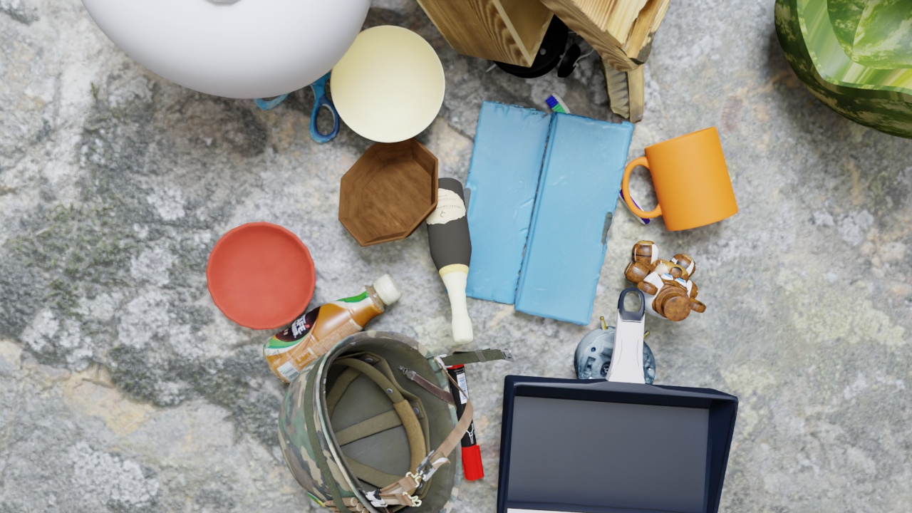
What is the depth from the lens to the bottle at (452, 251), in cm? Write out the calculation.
Opposite edges: (440, 178), (463, 343)
Physical span parallel to the image plane: about 17.9 cm
Apparent span = sqrt((463 - 440)^2 + (343 - 178)^2) = 167 px
Focal length: about 650 px
Depth = focal length * physical span / apparent span = 650 * 17.9 / 167 = 69.7 cm
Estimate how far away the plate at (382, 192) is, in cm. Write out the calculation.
Opposite edges: (384, 142), (384, 242)
Physical span parallel to the image plane: about 11.0 cm
Apparent span = 242 - 142 = 100 px
Depth = focal length * physical span / apparent span = 650 * 11.0 / 100 = 71.5 cm
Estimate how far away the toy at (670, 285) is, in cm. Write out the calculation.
Opposite edges: (624, 269), (695, 269)
Physical span parallel to the image plane: about 7.8 cm
Apparent span = 695 - 624 = 71 px
Depth = focal length * physical span / apparent span = 650 * 7.8 / 71 = 71.4 cm
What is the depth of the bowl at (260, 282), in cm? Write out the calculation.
Opposite edges: (206, 276), (316, 276)
Physical span parallel to the image plane: about 12.5 cm
Apparent span = 316 - 206 = 110 px
Depth = focal length * physical span / apparent span = 650 * 12.5 / 110 = 73.9 cm
